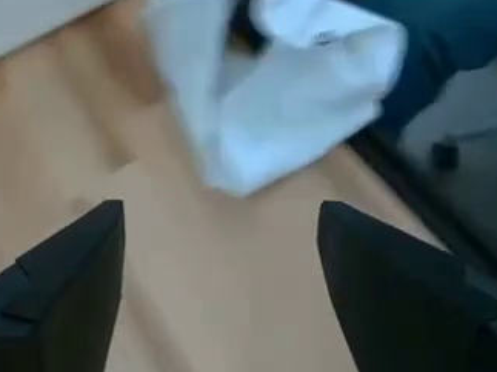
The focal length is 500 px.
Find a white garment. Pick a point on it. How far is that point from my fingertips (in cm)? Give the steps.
Where the fingertips would meet: at (226, 225), depth ≈ 11.0 cm
White garment: at (270, 111), depth ≈ 25.7 cm
Ahead = object depth - fingertip depth = 25.7 - 11.0 = 14.7 cm
Right of the fingertips ≈ 3.6 cm
Down from the fingertips ≈ -3.3 cm
Straight-line distance = √(ahead² + right² + down²) = √(14.7² + 3.6² + (-3.3)²) = 15.5 cm
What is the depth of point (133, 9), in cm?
34.0
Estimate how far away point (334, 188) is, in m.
0.249
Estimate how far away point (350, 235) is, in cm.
8.8
